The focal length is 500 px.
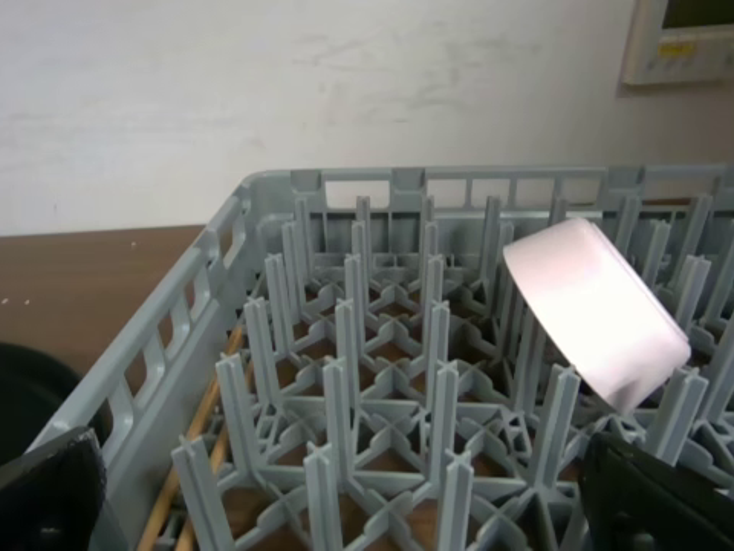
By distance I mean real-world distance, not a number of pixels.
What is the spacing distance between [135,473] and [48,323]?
0.913 ft

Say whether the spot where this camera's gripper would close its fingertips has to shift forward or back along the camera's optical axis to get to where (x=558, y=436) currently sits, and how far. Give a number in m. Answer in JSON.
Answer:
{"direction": "forward", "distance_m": 0.149}

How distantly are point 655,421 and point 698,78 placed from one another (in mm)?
448

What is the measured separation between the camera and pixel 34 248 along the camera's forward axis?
23.11 inches

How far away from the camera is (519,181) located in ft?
1.520

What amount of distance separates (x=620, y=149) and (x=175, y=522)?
59.4cm

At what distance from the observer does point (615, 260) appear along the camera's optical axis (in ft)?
0.830

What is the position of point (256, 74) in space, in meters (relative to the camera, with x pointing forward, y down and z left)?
(0.542, -0.224, 0.123)

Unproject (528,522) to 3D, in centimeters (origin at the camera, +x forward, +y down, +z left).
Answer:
(25.6, 12.5, -8.1)

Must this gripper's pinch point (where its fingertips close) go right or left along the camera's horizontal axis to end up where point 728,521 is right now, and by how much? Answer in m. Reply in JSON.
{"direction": "right", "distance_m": 0.052}

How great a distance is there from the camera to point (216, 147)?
57.9 cm

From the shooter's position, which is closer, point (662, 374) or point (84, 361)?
point (662, 374)

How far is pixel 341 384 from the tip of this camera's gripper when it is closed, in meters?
0.154

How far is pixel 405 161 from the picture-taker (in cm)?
59.9

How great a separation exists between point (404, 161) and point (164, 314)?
38.7 centimetres

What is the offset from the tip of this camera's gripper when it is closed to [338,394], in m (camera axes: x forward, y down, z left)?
(0.155, 0.025, 0.008)

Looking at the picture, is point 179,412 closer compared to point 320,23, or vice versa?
point 179,412

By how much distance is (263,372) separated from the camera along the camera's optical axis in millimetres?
314

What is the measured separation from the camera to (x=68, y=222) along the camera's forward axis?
0.611 meters

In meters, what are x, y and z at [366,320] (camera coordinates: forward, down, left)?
(0.404, 0.036, 0.001)

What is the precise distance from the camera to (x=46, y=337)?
42.6 cm

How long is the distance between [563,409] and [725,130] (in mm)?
523

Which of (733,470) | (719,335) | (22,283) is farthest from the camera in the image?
(22,283)

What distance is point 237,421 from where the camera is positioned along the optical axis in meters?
0.261

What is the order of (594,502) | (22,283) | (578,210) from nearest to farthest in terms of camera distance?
1. (594,502)
2. (578,210)
3. (22,283)

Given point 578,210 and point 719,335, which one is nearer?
point 719,335

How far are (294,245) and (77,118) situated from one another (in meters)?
0.341
